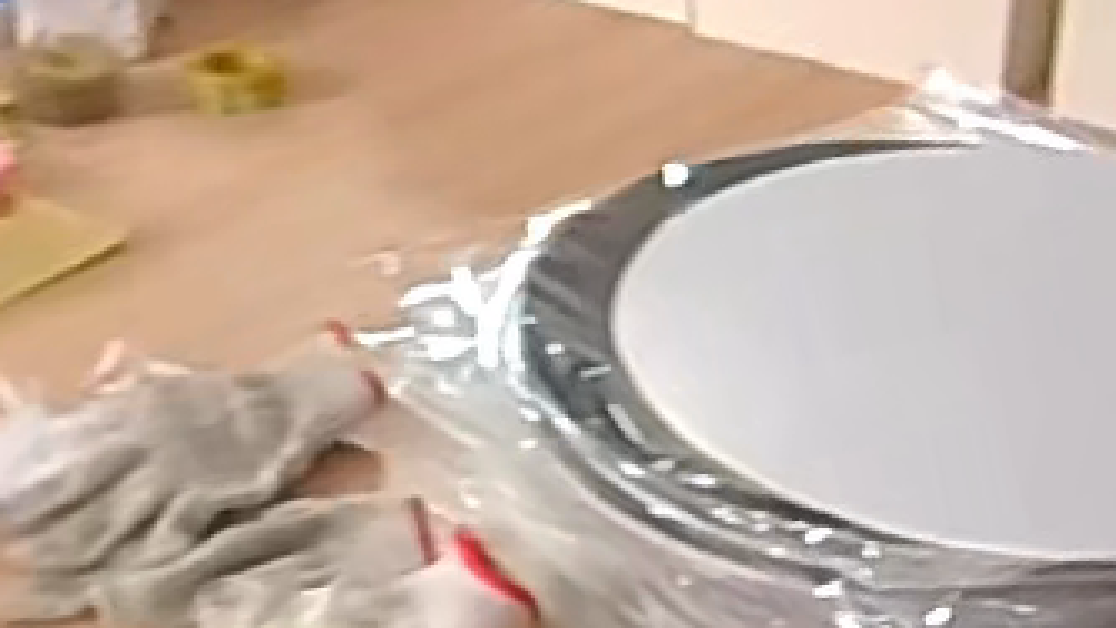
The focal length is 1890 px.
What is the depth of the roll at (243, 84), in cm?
129.4
